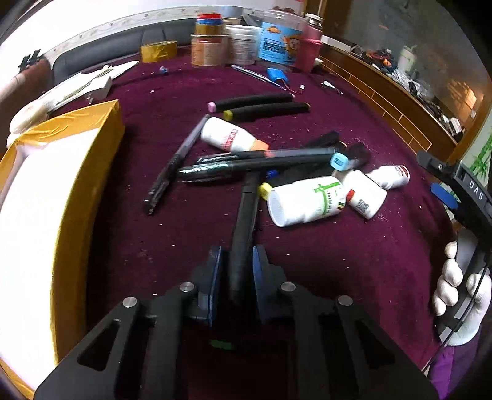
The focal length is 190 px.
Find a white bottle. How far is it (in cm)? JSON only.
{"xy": [307, 200], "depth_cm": 12.9}
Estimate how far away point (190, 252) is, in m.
0.13
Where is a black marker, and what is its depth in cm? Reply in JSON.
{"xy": [244, 222], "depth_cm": 13.4}
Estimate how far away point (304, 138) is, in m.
0.22
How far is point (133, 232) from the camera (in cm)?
13.0
